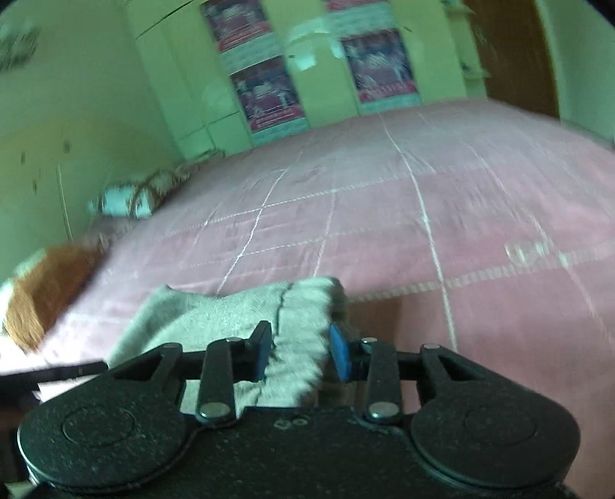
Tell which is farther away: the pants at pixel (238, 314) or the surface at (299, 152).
the surface at (299, 152)
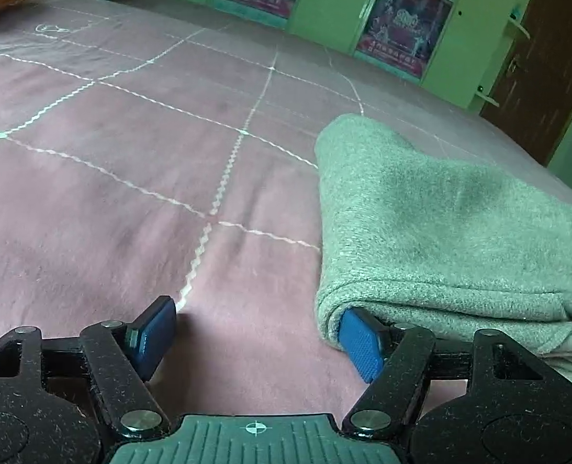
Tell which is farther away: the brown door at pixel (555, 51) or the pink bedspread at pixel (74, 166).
the brown door
